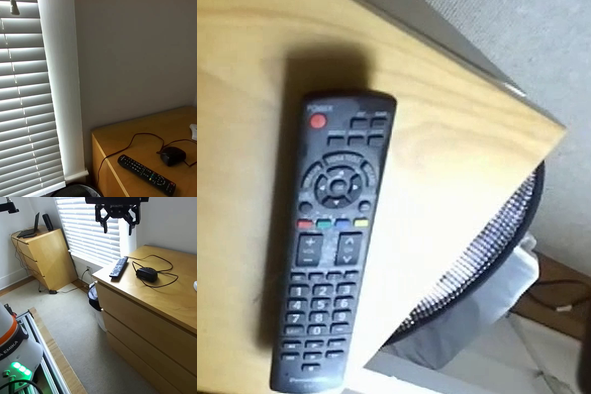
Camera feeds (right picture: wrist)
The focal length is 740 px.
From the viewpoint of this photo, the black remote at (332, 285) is 43.2 cm away.
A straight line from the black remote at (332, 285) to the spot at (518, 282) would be 72.9 cm long.
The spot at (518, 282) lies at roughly 112.6 cm from the camera.
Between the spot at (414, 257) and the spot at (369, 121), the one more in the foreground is the spot at (369, 121).
